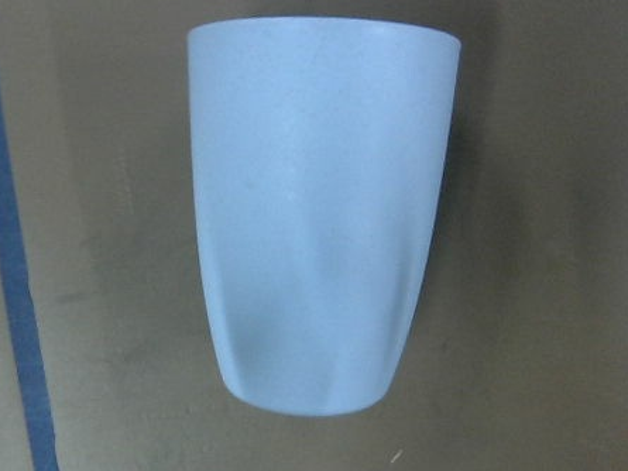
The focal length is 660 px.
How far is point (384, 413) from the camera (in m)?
0.245
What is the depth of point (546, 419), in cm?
24.7
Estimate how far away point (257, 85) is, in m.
0.161
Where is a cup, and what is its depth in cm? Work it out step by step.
Location: (319, 114)
Endpoints: (323, 17), (323, 415)
Span in the image = 415 - 17 = 398 px
Real span ~ 10.5 cm
Distance = focal length * real span / span in the image = 660 * 10.5 / 398 = 17.4 cm
